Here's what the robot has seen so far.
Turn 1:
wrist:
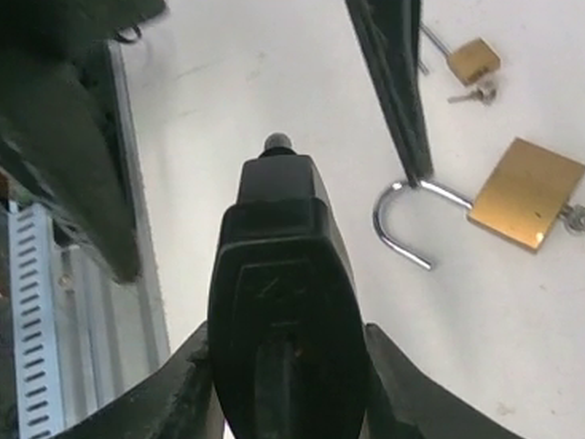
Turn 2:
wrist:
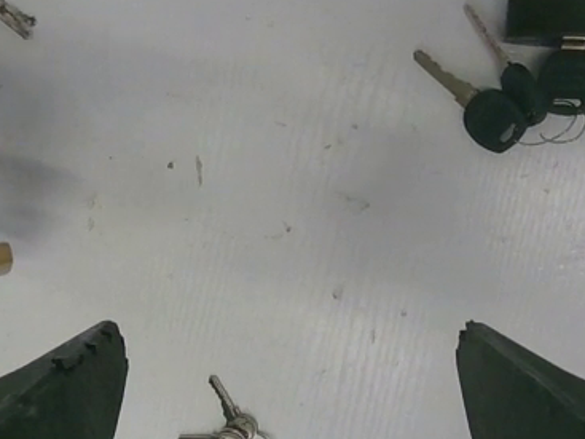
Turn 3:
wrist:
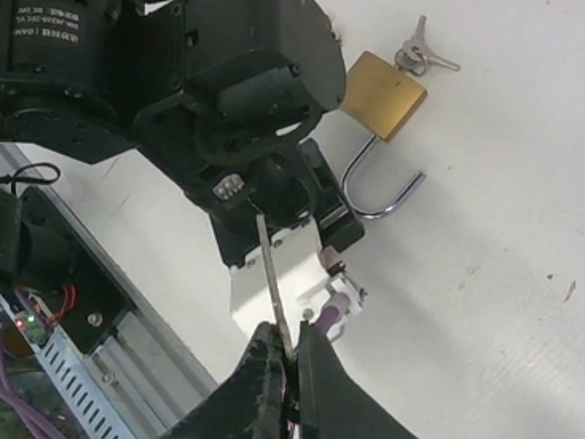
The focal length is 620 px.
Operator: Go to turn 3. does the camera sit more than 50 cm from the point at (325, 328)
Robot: No
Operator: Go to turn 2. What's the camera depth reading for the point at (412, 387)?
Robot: The depth at the point at (412, 387) is 32.8 cm.
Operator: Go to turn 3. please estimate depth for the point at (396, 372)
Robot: From the lens, the point at (396, 372) is about 44.9 cm away.
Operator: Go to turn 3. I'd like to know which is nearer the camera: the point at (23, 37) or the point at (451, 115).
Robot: Of the two, the point at (23, 37) and the point at (451, 115), the one nearest the camera is the point at (23, 37).
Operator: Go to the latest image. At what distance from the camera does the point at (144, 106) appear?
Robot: The estimated depth of the point at (144, 106) from the camera is 27.4 cm.
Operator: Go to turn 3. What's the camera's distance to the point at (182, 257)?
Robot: From where the picture was taken, the point at (182, 257) is about 56.0 cm away.
